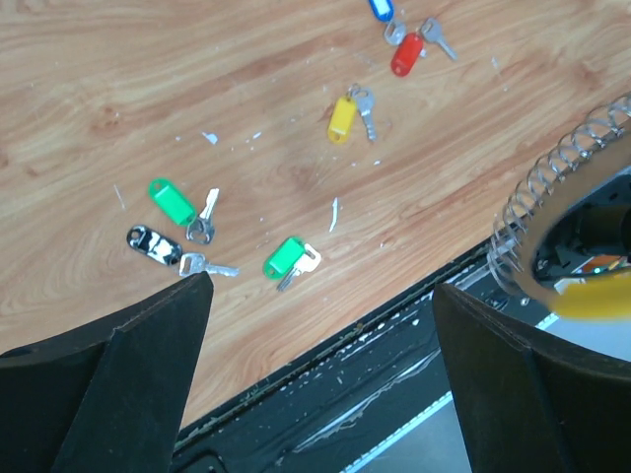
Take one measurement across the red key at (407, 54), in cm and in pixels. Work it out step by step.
Physical size ≈ 4.6 cm
Endpoints: (395, 74), (418, 36)
Size in pixels = √((418 − 395)² + (74 − 36)²) = 44 px
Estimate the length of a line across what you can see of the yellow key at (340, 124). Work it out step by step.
Physical size ≈ 4.8 cm
Endpoints: (334, 143), (349, 97)
Size in pixels = √((349 − 334)² + (143 − 97)²) = 48 px
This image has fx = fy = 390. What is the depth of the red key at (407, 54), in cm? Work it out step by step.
Depth = focal length × physical size / size in pixels = 390 × 4.6 / 44 = 40.8 cm
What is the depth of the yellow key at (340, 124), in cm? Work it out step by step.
Depth = focal length × physical size / size in pixels = 390 × 4.8 / 48 = 39.0 cm
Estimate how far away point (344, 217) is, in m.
0.39
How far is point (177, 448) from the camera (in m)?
0.36
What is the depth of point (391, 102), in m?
0.40
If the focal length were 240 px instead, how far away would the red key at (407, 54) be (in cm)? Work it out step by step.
Depth = focal length × physical size / size in pixels = 240 × 4.6 / 44 = 25.1 cm
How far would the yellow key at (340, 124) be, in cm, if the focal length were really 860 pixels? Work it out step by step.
Depth = focal length × physical size / size in pixels = 860 × 4.8 / 48 = 86.0 cm
